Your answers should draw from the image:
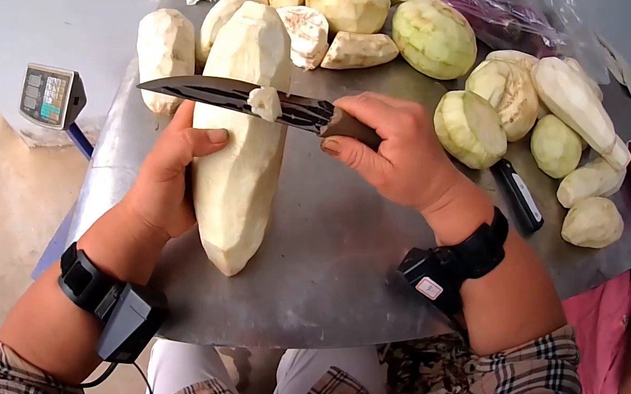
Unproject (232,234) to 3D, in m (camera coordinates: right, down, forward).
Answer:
(-0.062, 0.029, 0.240)

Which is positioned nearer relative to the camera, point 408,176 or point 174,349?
point 408,176

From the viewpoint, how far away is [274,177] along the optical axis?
0.826 ft

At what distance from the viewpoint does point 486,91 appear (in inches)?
15.28

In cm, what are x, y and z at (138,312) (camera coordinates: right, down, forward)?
(-11.6, 8.1, 18.8)

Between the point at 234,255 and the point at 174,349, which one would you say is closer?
the point at 234,255

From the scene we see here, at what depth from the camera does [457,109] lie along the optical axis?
13.56 inches

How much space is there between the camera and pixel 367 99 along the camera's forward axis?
238 millimetres

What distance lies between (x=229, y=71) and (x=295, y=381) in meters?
0.513

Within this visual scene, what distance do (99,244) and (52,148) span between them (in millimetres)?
1495

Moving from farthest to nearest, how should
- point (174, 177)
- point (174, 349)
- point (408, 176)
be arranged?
point (174, 349) > point (408, 176) > point (174, 177)

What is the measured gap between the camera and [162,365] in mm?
498

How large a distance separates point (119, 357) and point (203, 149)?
0.556ft

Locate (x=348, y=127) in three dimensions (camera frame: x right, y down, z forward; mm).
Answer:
(26, -51, 239)

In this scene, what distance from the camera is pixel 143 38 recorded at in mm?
344

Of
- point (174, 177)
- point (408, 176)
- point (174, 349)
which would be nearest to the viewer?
point (174, 177)

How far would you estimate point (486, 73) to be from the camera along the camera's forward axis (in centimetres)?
39.1

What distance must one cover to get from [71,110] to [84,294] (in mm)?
611

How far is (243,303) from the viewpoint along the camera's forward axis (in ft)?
0.894

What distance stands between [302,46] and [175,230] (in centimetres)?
30.0

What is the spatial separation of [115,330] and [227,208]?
125mm

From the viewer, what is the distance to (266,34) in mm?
221
